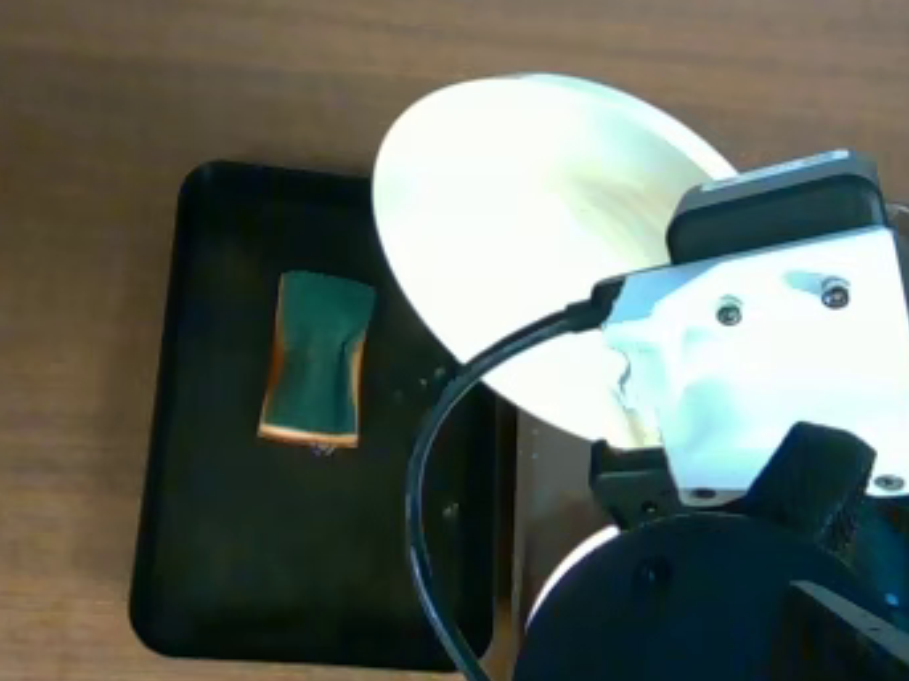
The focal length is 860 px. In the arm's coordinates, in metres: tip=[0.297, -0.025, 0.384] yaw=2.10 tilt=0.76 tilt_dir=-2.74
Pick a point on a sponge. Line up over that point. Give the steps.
Sponge: at (308, 414)
Going straight down, the gripper lands at: (258, 602)
Offset right in the image ≈ 0.023 m
Offset up in the image ≈ 0.101 m
Image right, in the arm's axes = (cos(yaw), sin(yaw)) = (cos(2.10), sin(2.10)) = (-0.505, 0.863)
Image up, in the arm's axes = (-sin(yaw), cos(yaw)) = (-0.863, -0.505)
Move = offset right × image right + offset up × image up = 0.023 × (-0.505, 0.863) + 0.101 × (-0.863, -0.505) = (-0.099, -0.031) m
Target = tip + move = (0.297, -0.025) + (-0.099, -0.031) = (0.198, -0.056) m
Length of the move = √((-0.099)² + (-0.031)²) = 0.104 m
Lined up already (within 0.02 m)? 0.104 ≥ 0.02, so no
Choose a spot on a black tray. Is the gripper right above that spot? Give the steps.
Black tray: at (274, 581)
Going straight down, the gripper lands at: (258, 602)
Offset right in the image ≈ 0.008 m
Offset up in the image ≈ 0.012 m
Image right, in the arm's axes = (cos(yaw), sin(yaw)) = (cos(2.10), sin(2.10)) = (-0.505, 0.863)
Image up, in the arm's axes = (-sin(yaw), cos(yaw)) = (-0.863, -0.505)
Move = offset right × image right + offset up × image up = 0.008 × (-0.505, 0.863) + 0.012 × (-0.863, -0.505) = (-0.014, 0.001) m
Target = tip + move = (0.297, -0.025) + (-0.014, 0.001) = (0.283, -0.024) m
Length of the move = √((-0.014)² + 0.001²) = 0.014 m
Lined up (within 0.02 m)? 0.014 < 0.02, so yes
